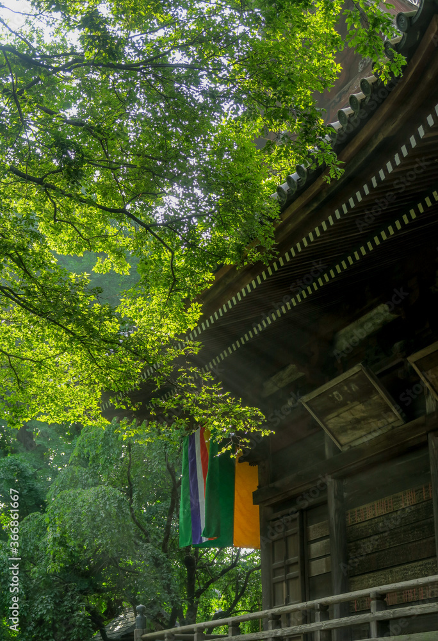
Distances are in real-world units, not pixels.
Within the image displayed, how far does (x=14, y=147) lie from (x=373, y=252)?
3.18 metres

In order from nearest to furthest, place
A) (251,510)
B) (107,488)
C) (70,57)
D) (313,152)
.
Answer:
(313,152), (70,57), (251,510), (107,488)

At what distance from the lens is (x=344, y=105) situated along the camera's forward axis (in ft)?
37.8

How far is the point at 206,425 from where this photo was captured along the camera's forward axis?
6.69m

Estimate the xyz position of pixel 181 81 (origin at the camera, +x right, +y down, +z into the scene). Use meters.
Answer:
(-0.32, -2.07, 5.14)

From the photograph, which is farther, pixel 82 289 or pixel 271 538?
pixel 271 538

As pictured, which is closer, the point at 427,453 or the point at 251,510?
the point at 427,453

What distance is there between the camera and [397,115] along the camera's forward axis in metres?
4.09

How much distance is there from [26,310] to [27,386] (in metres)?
1.42

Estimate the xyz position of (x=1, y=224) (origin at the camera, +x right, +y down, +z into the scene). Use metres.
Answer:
(-1.97, -0.87, 5.39)

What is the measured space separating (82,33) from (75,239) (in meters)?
2.30

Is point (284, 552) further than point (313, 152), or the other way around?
point (284, 552)

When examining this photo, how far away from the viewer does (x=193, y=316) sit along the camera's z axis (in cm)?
610

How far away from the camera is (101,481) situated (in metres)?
15.0

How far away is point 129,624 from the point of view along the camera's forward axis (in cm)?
1705

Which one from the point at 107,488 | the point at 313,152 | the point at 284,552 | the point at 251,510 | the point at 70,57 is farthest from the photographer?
the point at 107,488

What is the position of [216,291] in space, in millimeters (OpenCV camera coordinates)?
(-29, -291, 6070)

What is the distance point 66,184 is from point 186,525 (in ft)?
18.3

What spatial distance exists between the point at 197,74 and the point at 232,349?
3.05m

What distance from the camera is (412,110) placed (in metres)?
3.99

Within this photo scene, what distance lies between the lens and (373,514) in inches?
234

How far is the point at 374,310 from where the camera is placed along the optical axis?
5.89 metres

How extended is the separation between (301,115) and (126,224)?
2.01 metres
